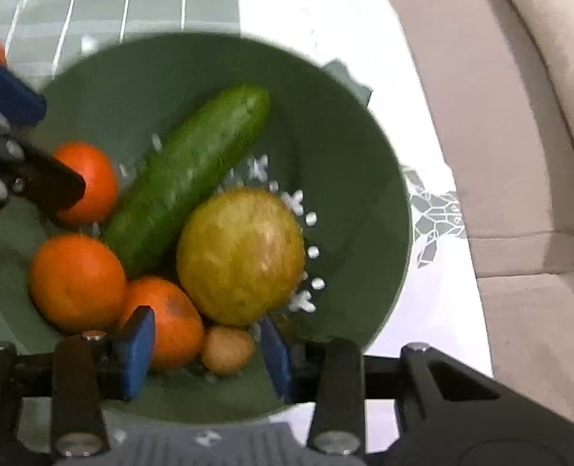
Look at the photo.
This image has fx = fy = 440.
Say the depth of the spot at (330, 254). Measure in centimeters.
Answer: Approximately 23.8 centimeters.
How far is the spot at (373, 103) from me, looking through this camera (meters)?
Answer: Approximately 0.324 meters.
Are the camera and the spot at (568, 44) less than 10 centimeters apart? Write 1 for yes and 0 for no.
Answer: 0
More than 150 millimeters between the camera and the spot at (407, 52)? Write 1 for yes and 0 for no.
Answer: 1
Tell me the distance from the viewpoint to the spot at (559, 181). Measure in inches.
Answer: Approximately 13.8 inches.
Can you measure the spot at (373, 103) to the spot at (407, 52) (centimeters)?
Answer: Approximately 8.3 centimeters.
